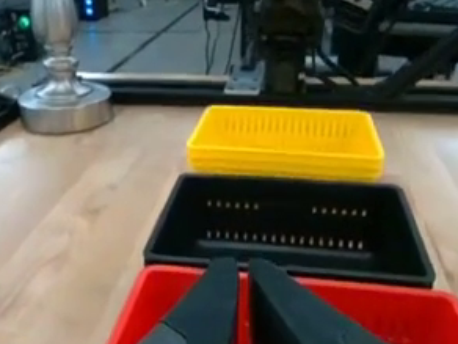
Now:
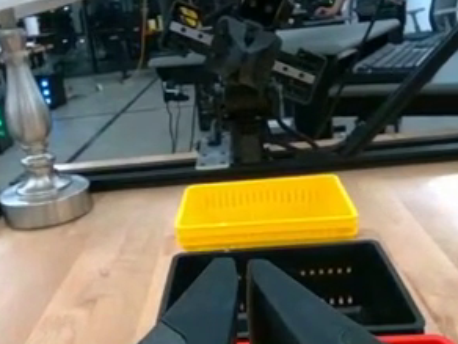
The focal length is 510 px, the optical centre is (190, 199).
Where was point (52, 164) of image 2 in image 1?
[75, 69]
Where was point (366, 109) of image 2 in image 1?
[416, 50]
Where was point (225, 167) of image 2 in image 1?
[254, 93]
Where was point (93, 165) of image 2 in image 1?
[119, 77]
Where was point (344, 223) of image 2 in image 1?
[368, 164]
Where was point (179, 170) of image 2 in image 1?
[206, 91]
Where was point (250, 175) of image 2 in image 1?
[277, 103]
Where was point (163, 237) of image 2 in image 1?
[178, 157]
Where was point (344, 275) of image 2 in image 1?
[358, 218]
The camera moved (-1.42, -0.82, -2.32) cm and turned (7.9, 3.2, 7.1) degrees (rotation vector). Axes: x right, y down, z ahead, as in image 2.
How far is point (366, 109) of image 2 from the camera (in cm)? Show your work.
Match in image 1: (416, 50)
Lens distortion: small
Without the rotation = (416, 50) rotated by (-7.9, -3.2, -7.1) degrees = (361, 103)
Shift in y = 103 - 109 = -6 px, too small to triangulate
Estimated depth ≈ 98.9 cm
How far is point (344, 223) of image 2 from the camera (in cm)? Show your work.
Match in image 1: (368, 164)
Lens distortion: small
Without the rotation = (368, 164) rotated by (-7.9, -3.2, -7.1) degrees = (335, 215)
Shift in x = 335 - 344 = -9 px, too small to triangulate
Estimated depth ≈ 40.7 cm
